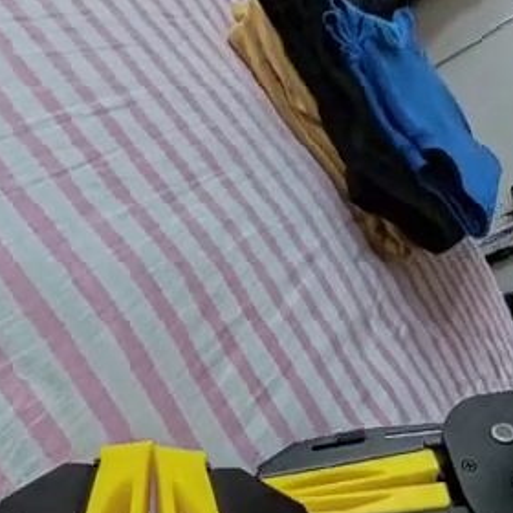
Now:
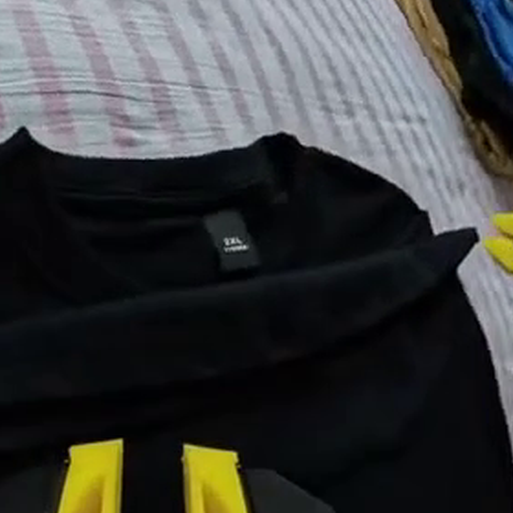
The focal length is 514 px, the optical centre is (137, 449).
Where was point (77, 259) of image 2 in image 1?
out of view
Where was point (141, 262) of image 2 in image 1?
out of view
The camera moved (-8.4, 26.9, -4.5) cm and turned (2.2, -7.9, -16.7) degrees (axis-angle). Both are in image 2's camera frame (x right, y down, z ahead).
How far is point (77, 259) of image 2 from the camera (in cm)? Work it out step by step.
Same point in image 1: out of view, so can't triangulate
Depth ≈ 22.9 cm
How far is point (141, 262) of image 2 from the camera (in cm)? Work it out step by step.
Same point in image 1: out of view, so can't triangulate
Depth ≈ 24.9 cm
